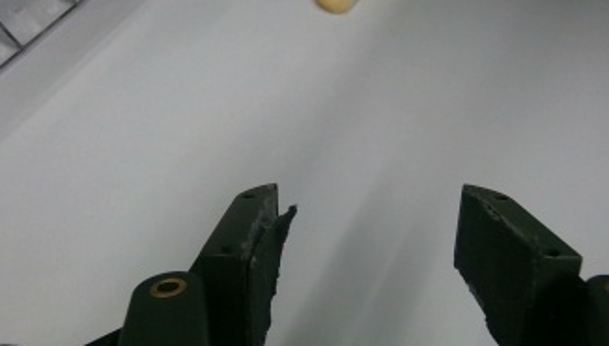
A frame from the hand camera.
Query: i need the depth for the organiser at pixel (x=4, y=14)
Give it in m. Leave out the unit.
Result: 0.248
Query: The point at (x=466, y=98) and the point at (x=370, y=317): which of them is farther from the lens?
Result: point at (x=466, y=98)
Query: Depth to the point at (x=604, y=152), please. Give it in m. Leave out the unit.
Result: 0.193
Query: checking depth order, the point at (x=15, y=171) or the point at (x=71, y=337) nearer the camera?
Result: point at (x=71, y=337)
